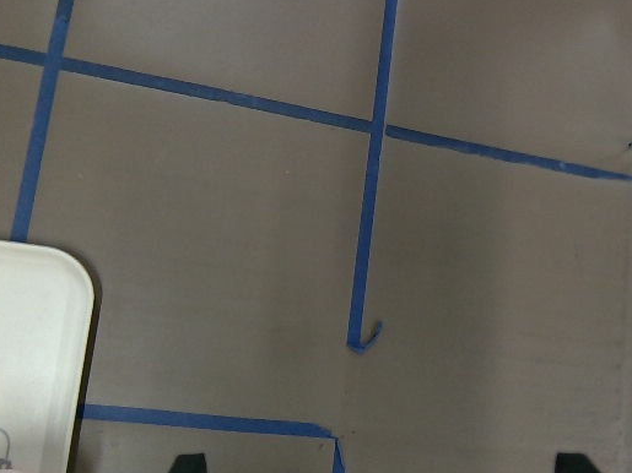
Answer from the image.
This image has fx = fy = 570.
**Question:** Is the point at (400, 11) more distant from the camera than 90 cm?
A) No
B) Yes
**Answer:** A)

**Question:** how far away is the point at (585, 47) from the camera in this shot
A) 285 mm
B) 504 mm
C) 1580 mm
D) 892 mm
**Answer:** B)

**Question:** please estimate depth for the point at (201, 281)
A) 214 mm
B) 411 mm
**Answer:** B)

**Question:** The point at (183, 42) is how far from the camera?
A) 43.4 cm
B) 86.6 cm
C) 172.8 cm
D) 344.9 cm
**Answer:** A)

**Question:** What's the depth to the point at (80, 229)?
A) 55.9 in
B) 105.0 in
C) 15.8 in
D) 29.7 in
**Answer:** C)

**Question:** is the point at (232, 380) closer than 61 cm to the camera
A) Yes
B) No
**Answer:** A)

